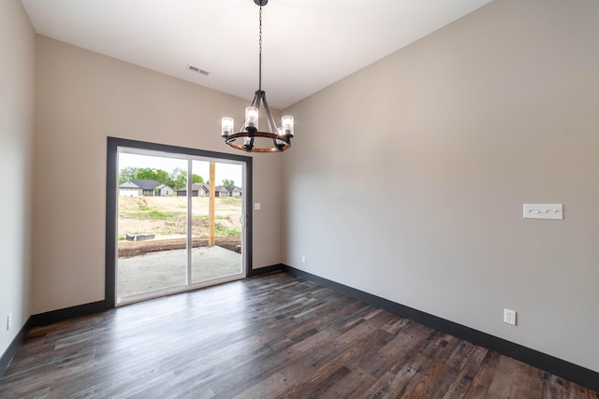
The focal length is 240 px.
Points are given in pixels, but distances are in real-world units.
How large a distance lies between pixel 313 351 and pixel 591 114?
2.96 meters

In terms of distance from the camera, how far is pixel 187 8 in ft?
7.74

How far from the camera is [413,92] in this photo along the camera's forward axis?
282 centimetres

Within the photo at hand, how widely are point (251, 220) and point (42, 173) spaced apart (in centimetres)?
271

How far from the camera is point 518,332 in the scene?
209 cm

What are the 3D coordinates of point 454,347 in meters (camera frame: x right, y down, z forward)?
(1.49, 1.42, 2.28)

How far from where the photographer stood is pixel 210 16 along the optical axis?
96.9 inches

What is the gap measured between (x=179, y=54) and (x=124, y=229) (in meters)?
2.44

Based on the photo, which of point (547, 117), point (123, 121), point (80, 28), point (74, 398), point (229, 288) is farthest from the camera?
point (229, 288)

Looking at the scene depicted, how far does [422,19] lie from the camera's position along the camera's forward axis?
8.11 feet

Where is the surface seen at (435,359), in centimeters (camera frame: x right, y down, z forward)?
(121, 142, 211)

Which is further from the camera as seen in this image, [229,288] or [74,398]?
[229,288]

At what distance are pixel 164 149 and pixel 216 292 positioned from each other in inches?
88.8

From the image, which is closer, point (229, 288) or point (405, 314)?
point (405, 314)

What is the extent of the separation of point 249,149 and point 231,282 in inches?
103

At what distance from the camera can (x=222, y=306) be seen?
3152 millimetres

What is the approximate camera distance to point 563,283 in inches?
74.8

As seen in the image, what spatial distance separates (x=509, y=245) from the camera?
2141mm

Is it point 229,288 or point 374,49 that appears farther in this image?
point 229,288

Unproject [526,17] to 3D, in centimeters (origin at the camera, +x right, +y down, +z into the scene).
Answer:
(199, -160, 209)

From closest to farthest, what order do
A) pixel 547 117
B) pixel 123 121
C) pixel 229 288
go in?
pixel 547 117
pixel 123 121
pixel 229 288

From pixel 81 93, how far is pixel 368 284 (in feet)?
14.3

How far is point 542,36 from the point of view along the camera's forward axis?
200cm
